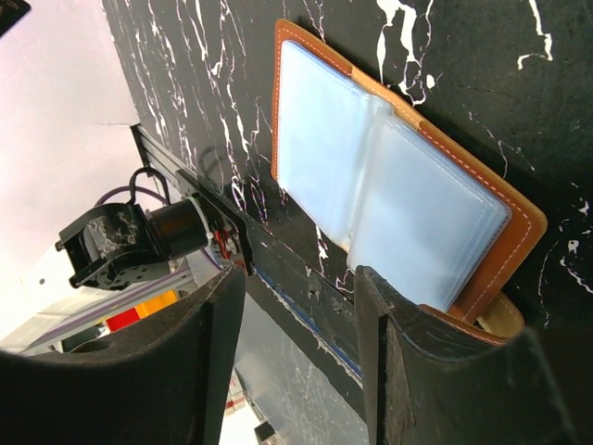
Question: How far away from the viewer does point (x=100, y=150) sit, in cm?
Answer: 68.6 centimetres

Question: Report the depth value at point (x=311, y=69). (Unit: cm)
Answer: 18.7 centimetres

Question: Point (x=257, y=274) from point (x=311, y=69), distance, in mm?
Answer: 272 millimetres

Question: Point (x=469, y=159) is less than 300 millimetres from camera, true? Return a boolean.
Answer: true

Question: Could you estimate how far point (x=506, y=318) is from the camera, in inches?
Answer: 5.7 inches

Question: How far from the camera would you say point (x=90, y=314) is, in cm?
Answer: 73.0 centimetres

